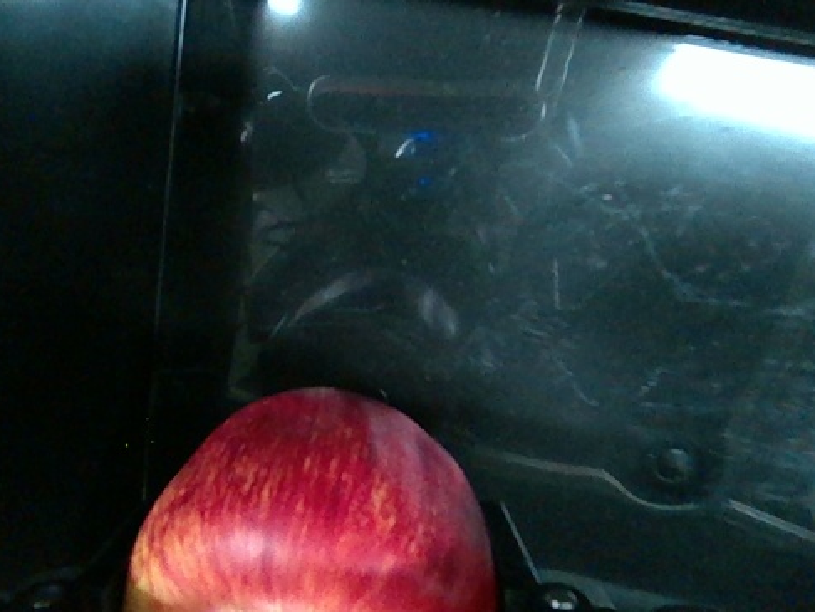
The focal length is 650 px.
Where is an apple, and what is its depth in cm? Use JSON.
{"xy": [311, 555], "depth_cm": 10.7}
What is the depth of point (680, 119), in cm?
15.0
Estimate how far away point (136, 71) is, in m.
0.143
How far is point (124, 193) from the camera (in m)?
0.151
